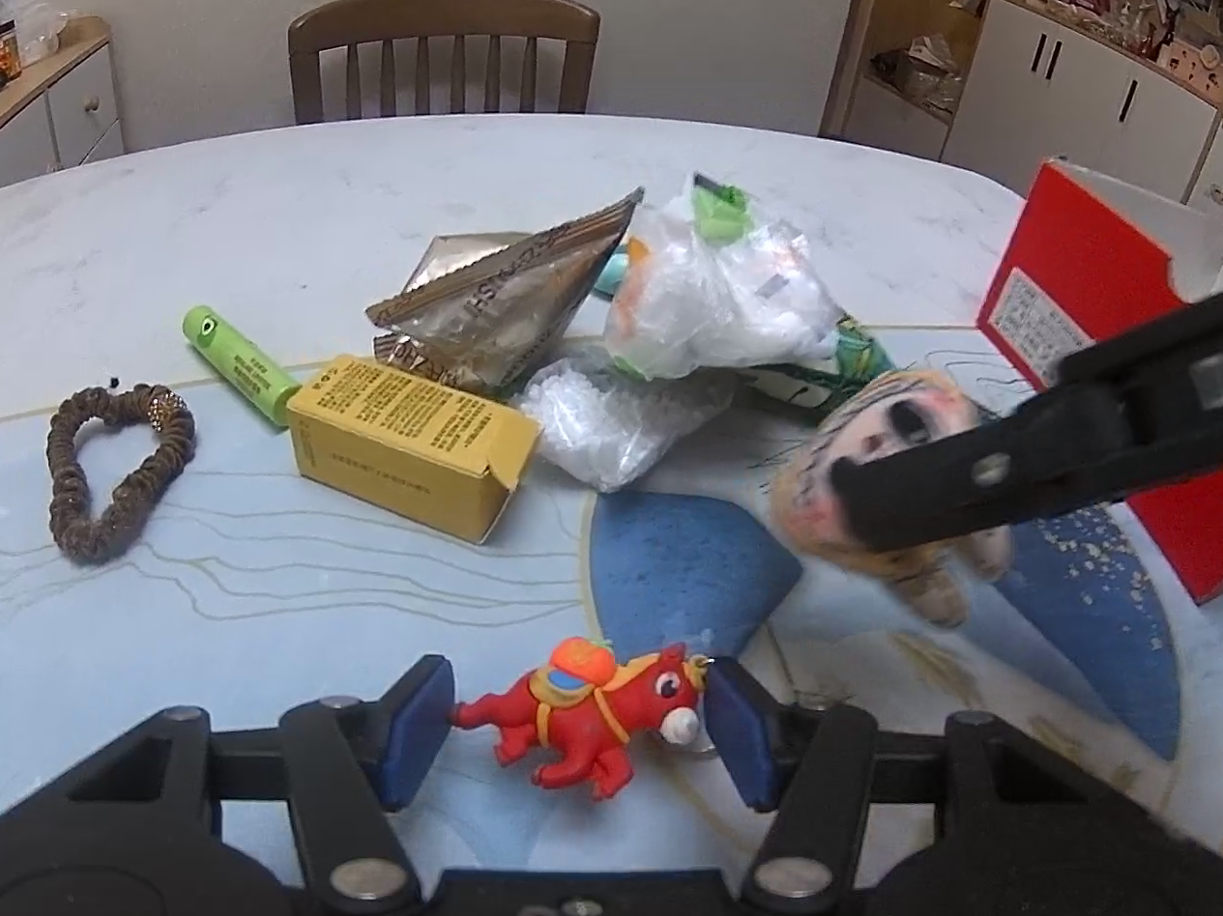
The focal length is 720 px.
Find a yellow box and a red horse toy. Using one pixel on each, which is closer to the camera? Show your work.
Yellow box: pixel (430, 452), depth ≈ 20.2 cm
Red horse toy: pixel (580, 705), depth ≈ 14.6 cm
Comparison: 14.6 < 20.2
Answer: red horse toy
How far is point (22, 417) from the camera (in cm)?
23.4
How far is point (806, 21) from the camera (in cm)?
108.2
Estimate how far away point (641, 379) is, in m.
0.23
